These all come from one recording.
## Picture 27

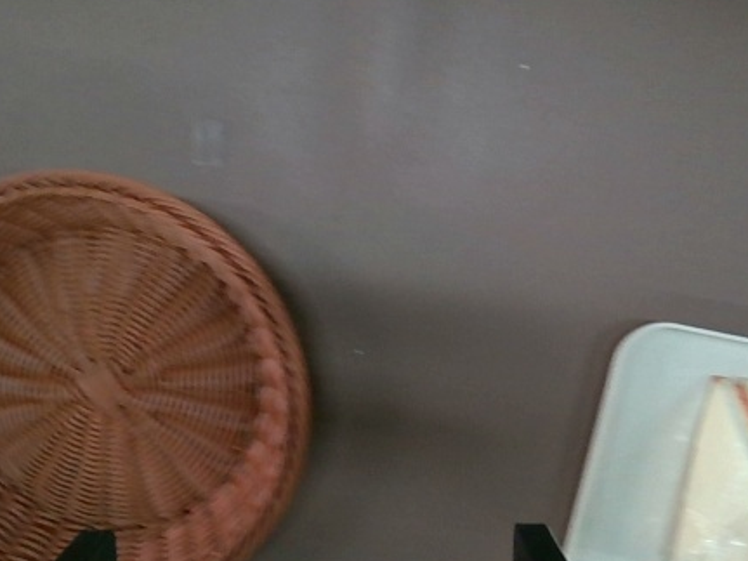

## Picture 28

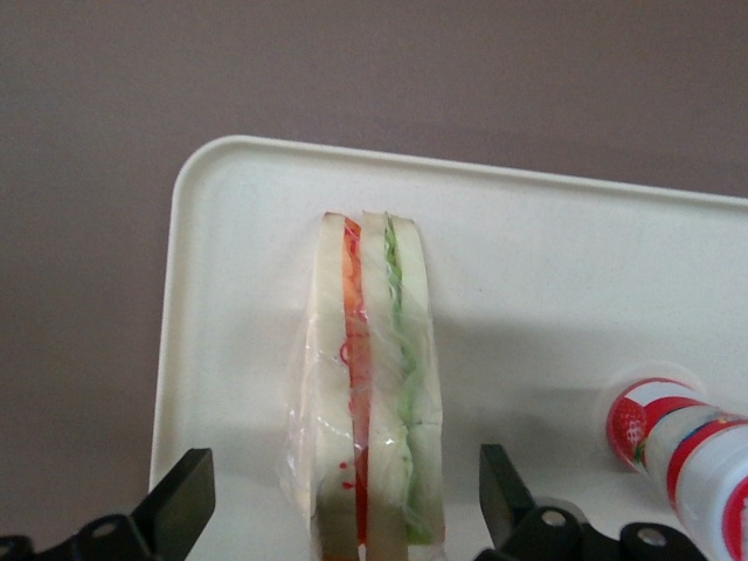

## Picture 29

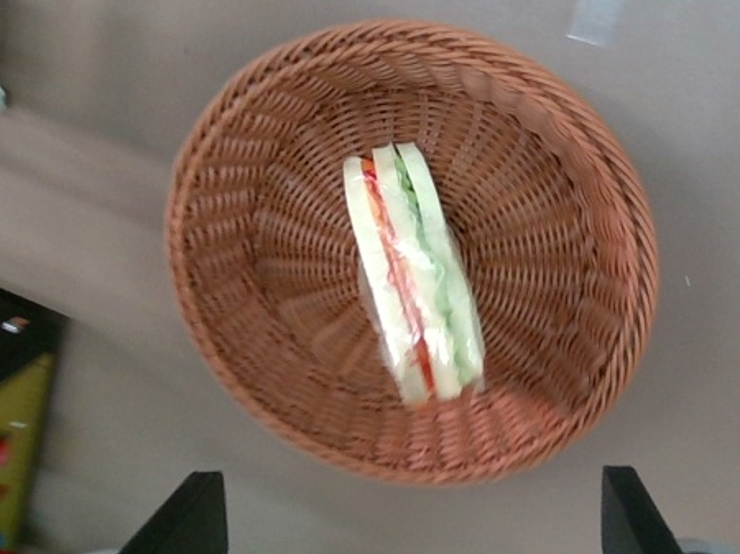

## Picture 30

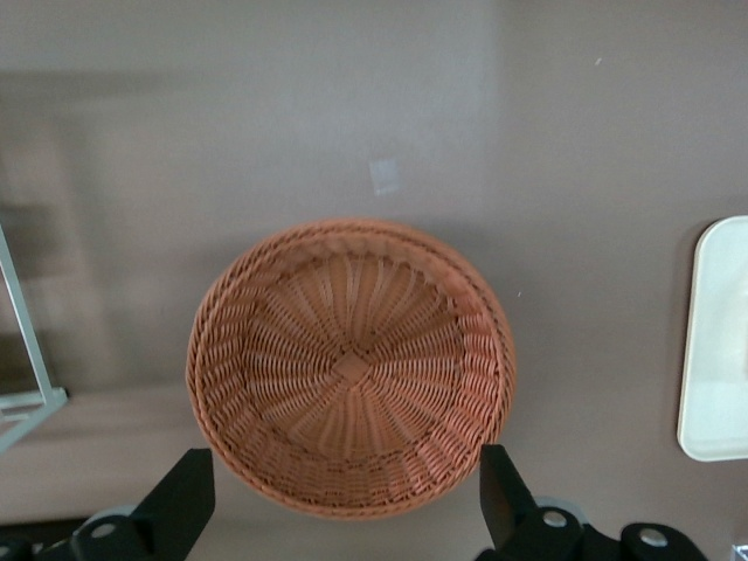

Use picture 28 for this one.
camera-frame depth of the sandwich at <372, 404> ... 149 millimeters.
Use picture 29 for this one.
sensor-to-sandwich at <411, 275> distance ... 342 millimeters.
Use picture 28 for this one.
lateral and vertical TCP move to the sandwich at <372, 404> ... Right: 10 millimeters / up: 16 millimeters.
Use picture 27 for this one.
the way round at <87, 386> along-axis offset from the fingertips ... 306 millimeters.
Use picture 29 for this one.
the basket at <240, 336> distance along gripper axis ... 260 millimeters.
